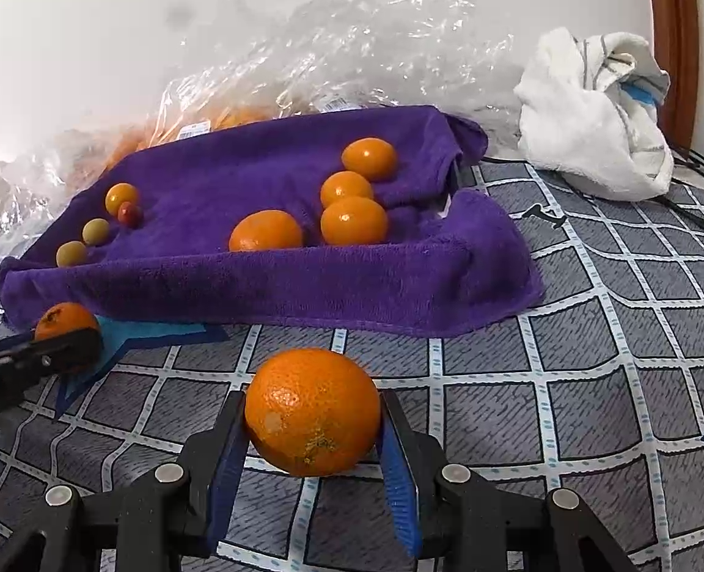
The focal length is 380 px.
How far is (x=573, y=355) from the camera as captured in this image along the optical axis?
140 mm

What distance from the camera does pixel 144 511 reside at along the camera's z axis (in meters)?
0.06

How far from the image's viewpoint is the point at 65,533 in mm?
44

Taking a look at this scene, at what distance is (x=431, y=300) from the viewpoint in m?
0.15

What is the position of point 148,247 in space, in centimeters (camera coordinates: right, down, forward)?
(-15.1, -3.1, 25.0)

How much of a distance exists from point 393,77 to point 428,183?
0.707ft

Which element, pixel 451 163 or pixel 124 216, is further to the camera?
pixel 124 216

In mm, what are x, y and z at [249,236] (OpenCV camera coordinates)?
(-53, -26, 188)

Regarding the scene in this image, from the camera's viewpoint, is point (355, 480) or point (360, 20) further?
point (360, 20)

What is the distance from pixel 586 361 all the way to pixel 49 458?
0.25m

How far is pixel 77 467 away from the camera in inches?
4.86

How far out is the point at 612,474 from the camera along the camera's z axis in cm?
9.7

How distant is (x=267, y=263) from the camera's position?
0.535 feet

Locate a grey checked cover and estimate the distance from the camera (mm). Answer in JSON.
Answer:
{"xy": [579, 378], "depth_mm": 130}

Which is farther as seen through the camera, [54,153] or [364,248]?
[54,153]

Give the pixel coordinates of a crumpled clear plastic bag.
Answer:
(305, 56)

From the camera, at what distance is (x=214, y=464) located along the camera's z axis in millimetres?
75

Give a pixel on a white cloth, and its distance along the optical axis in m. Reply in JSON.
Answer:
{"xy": [599, 117], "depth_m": 0.192}

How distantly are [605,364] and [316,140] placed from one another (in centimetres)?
28.0

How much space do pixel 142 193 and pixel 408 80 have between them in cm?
30.1
